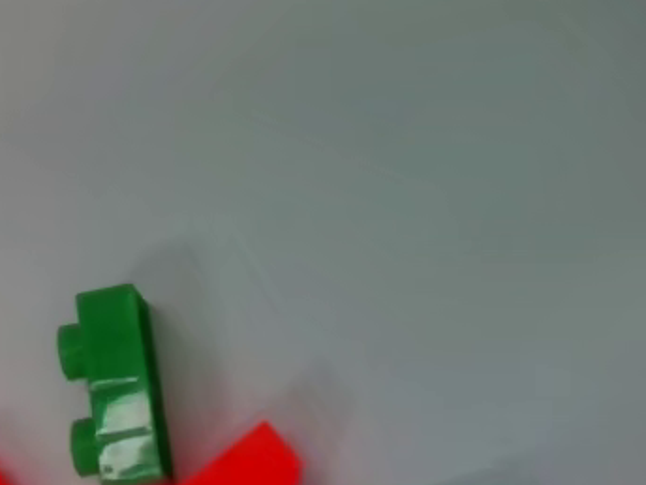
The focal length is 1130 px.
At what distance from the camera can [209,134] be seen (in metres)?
0.213

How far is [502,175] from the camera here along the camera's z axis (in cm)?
20.9

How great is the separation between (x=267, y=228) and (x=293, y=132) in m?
0.019

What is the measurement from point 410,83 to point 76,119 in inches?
2.44

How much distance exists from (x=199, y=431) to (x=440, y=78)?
0.079 m

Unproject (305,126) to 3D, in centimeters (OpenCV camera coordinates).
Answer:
(-0.3, -2.2, 21.3)

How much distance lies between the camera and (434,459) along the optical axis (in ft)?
0.641

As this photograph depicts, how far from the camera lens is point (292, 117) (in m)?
0.213

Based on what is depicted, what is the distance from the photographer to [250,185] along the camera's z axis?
0.688 feet

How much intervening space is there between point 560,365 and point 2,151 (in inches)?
4.23

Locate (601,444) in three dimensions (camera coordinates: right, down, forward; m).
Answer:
(0.048, 0.035, 0.195)

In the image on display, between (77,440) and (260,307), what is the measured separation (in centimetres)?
3.8

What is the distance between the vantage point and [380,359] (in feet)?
0.658

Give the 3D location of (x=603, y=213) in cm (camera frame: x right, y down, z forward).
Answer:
(5.2, -0.5, 20.7)

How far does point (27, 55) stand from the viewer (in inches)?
8.54

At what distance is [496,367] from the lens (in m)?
0.199

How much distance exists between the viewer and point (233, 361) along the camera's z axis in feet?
0.661
